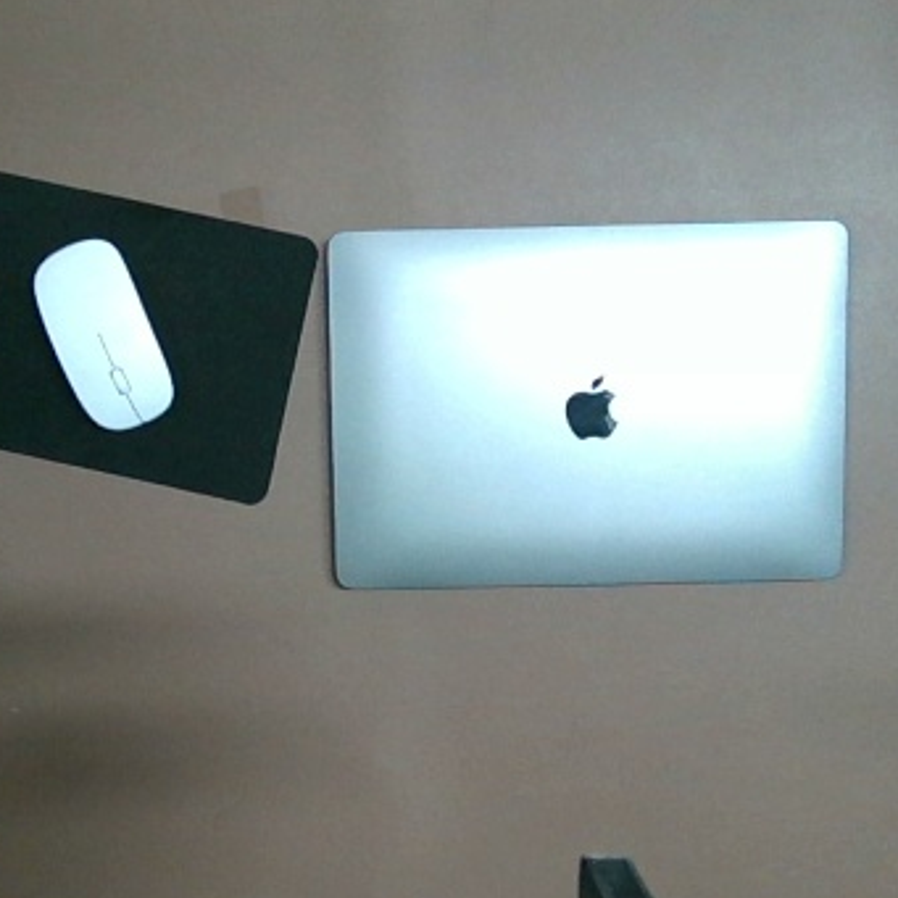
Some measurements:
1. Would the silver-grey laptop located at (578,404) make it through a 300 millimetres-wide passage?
Yep.
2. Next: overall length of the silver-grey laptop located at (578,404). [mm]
301 millimetres.
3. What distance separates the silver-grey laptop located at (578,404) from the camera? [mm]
601 millimetres.
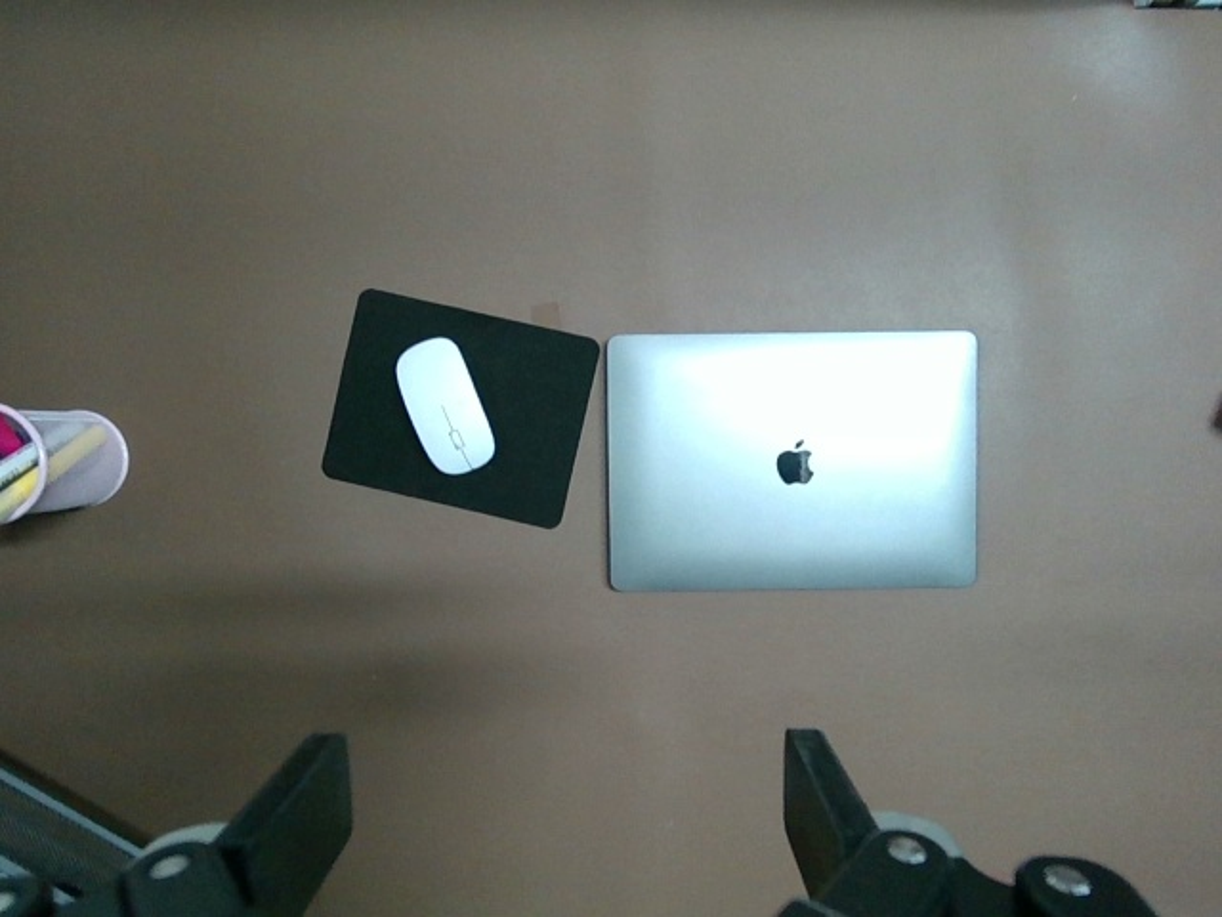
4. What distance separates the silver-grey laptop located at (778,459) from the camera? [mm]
608 millimetres.
